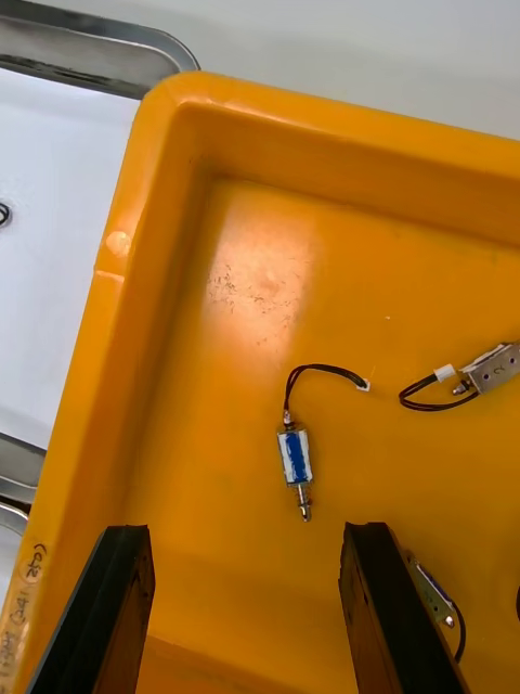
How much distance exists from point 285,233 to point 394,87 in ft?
0.338

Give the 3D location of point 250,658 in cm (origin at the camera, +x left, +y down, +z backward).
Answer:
(-0.1, 18.3, -23.9)

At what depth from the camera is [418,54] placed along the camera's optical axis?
0.237 metres

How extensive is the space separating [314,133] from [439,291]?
0.365 ft

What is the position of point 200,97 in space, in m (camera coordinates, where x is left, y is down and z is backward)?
(0.020, -0.100, -0.177)

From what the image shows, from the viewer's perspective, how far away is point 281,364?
0.240m

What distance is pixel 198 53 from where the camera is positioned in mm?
252

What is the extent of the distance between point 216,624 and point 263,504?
0.246 ft

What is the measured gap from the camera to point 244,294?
0.243 meters

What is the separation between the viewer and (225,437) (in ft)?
0.796

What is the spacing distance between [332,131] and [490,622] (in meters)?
0.259

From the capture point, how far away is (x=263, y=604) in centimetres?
23.8

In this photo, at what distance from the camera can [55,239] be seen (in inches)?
10.11

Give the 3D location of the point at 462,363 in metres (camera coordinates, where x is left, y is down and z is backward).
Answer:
(-0.114, 0.015, -0.228)

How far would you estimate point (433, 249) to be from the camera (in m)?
0.231

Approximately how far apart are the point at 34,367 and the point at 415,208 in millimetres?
235

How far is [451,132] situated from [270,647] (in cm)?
27.4

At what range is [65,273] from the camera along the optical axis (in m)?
0.255
